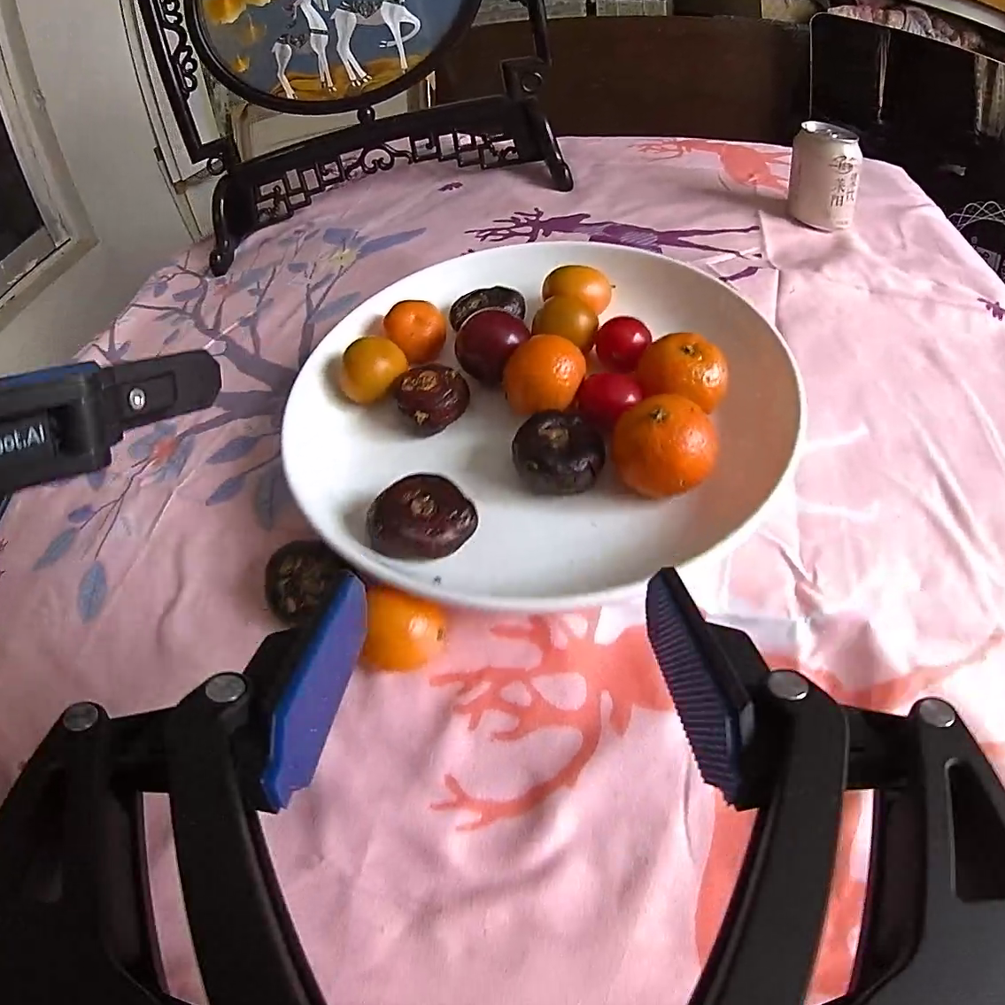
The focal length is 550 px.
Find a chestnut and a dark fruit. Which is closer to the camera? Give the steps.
Chestnut: pixel (430, 396), depth ≈ 26.7 cm
Dark fruit: pixel (421, 516), depth ≈ 21.3 cm
Comparison: 21.3 < 26.7
Answer: dark fruit
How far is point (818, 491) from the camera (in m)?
0.224
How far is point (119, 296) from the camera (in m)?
1.118
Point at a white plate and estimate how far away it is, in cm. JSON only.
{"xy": [534, 556], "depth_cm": 22.0}
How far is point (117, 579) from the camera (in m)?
0.242
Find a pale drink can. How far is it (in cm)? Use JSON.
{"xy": [824, 184], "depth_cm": 36.9}
